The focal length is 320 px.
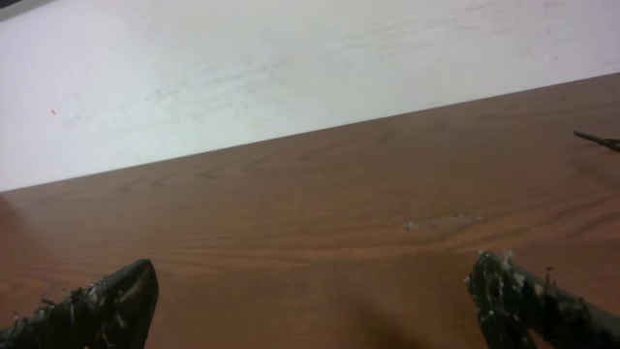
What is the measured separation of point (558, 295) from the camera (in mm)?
67

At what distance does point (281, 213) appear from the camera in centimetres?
42.2

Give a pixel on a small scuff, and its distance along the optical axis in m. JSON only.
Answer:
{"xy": [441, 223], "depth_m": 0.333}

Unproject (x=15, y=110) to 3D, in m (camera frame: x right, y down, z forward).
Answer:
(-0.676, -0.146, 0.721)

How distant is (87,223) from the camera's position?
55.0cm

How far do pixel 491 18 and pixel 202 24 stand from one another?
19.09 inches

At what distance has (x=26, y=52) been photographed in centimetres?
64.1

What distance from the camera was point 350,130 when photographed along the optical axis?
1.915 feet

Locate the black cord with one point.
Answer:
(600, 142)

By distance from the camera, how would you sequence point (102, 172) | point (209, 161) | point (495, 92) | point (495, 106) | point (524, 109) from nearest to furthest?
point (524, 109) → point (495, 106) → point (495, 92) → point (209, 161) → point (102, 172)

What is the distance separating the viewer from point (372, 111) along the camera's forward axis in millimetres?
600

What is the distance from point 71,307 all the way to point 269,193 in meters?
0.407

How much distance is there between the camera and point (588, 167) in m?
0.344

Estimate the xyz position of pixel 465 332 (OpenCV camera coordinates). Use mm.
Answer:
(120, 120, 236)

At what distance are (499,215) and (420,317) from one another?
144mm

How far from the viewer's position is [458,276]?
27.6 cm

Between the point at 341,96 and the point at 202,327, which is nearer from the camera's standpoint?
the point at 202,327

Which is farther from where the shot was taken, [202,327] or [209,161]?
[209,161]

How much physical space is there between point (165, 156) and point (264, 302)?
0.536 meters
